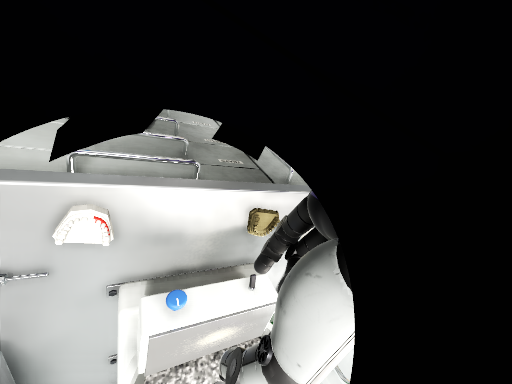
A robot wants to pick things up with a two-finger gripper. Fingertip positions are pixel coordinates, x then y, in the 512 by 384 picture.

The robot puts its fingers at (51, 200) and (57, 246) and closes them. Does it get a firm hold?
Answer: No

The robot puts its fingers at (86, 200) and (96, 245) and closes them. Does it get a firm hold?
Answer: Yes

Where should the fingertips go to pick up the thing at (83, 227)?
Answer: [[46, 221], [122, 229]]

